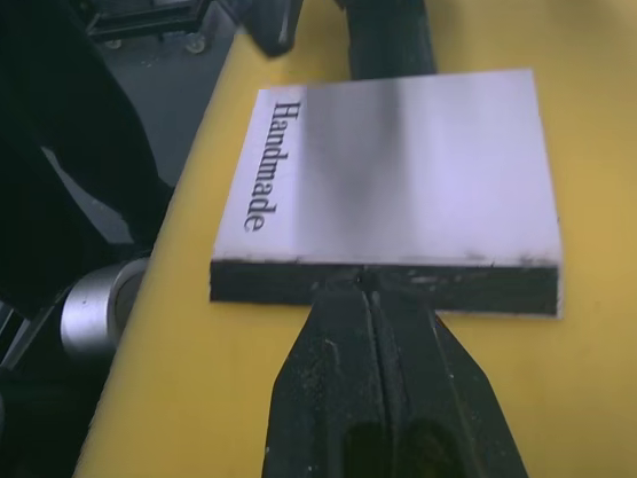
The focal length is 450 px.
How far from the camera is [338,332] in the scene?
71 mm

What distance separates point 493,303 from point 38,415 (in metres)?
0.272

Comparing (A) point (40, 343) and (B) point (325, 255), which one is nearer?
(B) point (325, 255)

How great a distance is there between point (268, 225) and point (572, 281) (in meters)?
0.077

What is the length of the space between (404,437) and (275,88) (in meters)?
0.114

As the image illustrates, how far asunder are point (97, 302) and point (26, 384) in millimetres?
66

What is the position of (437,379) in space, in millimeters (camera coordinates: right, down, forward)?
(17, 20, 63)

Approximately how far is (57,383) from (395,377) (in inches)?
12.02

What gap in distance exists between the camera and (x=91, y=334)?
0.309 m

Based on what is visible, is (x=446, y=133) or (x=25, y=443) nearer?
(x=446, y=133)

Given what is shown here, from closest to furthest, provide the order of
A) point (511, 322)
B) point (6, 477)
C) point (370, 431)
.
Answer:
point (370, 431), point (511, 322), point (6, 477)

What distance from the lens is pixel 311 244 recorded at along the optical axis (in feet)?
0.380

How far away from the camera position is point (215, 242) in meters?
0.122

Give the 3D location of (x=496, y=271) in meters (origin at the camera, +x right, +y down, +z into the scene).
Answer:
(0.042, 0.008, 0.105)

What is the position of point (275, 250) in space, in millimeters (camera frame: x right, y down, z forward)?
(-11, 3, 118)

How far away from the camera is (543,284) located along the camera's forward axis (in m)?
0.102

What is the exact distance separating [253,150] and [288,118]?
0.048 feet

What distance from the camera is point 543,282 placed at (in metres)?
0.102

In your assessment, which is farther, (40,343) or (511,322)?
(40,343)

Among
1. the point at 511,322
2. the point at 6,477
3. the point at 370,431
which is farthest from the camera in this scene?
the point at 6,477

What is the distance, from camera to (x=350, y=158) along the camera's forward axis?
0.126 metres

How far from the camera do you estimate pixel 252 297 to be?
0.118m

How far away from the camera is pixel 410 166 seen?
0.400 ft
